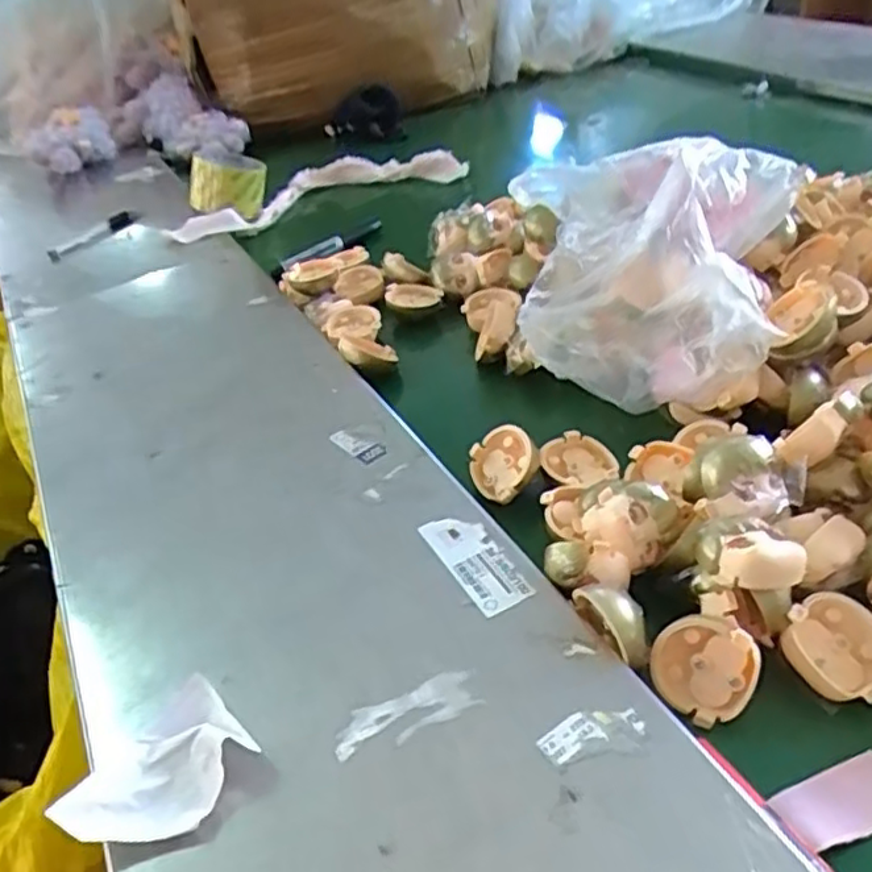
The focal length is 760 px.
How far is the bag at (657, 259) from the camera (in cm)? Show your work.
Edges: (508, 183), (803, 181)
Physical size ≈ 21.6 cm
Size in pixels = √((803 − 508)² + (183 − 181)²) = 295 px
Depth = focal length × physical size ÷ size in pixels = 760 × 21.6 ÷ 295 = 55.6 cm
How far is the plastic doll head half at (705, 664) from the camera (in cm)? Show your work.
Edges: (705, 614), (705, 729)
Physical size ≈ 5.6 cm
Size in pixels = 729 − 614 = 115 px
Depth = focal length × physical size ÷ size in pixels = 760 × 5.6 ÷ 115 = 37.0 cm
